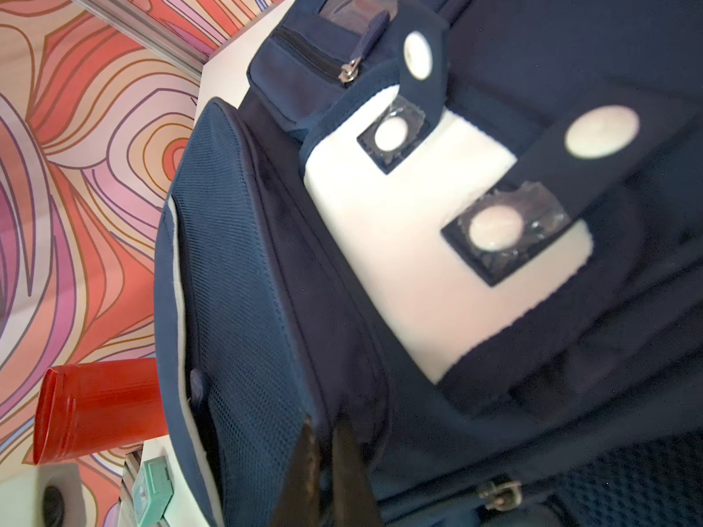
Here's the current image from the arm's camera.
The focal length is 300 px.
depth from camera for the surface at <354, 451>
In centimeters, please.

7.5cm.

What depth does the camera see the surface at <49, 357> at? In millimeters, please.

433mm.

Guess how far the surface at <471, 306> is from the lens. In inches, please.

3.8in.

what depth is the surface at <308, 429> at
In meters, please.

0.083m.

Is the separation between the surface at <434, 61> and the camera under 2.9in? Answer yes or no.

No.

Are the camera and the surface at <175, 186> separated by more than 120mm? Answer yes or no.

Yes.

